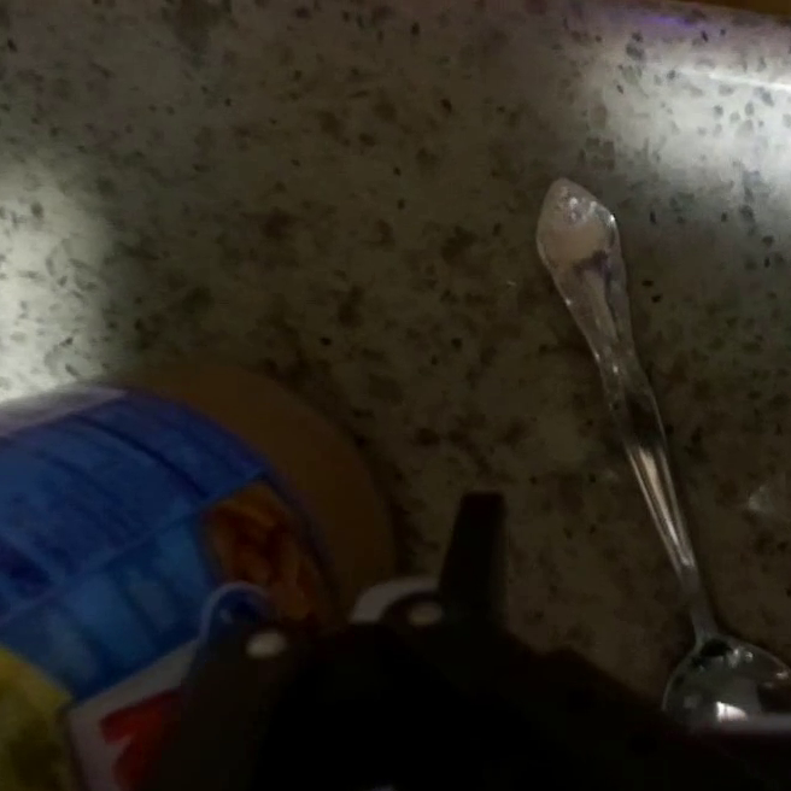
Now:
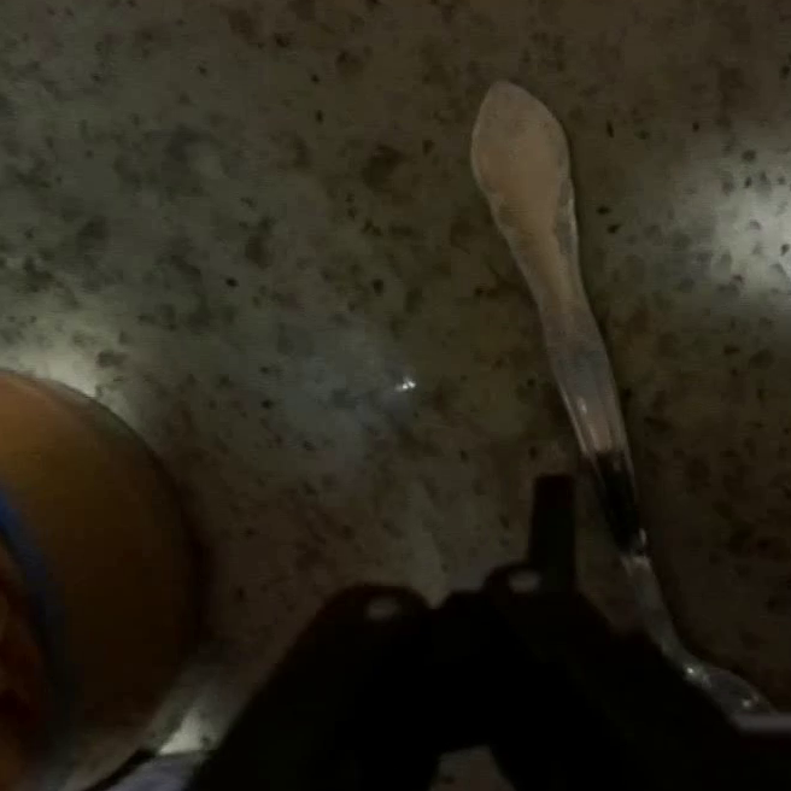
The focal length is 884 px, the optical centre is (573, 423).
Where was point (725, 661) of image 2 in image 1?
[752, 637]
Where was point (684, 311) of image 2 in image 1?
[715, 364]
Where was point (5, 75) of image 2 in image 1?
[111, 162]
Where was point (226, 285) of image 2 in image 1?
[320, 343]
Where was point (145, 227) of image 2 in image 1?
[246, 294]
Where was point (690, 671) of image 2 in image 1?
[721, 646]
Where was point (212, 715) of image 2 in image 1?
hidden
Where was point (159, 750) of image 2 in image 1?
hidden
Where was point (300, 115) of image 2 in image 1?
[385, 202]
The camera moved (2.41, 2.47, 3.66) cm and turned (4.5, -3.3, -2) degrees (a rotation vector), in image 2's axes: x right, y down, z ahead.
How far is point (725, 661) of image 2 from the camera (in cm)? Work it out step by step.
Same point in image 1: (752, 637)
Lens distortion: small
Corrected for the turn = (752, 637) rotated by (-4.5, 3.3, 2) degrees = (801, 723)
Disparity in x = 801 − 725 = 76 px
Pixels from centre = 801 − 573 = 228 px
Depth = (focal length × move right − pixels from centre × move ahead) / disparity = (884 × 2.41 − 228 × 3.66) / 76 = (2130.44 − 834.48) / 76 = 1295.96 / 76 = 17.1 cm
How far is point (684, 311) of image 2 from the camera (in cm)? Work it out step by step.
Same point in image 1: (715, 364)
Lens distortion: small
Corrected for the turn = (715, 364) rotated by (-4.5, 3.3, 2) degrees = (768, 439)
Disparity in y = 439 − 311 = 128 px
Pixels from centre = 439 − 423 = 16 px
Depth = (focal length × move down − pixels from centre × move ahead) / disparity = (884 × 2.47 − 16 × 3.66) / 128 = (2183.48 − 58.56) / 128 = 2124.92 / 128 = 16.6 cm
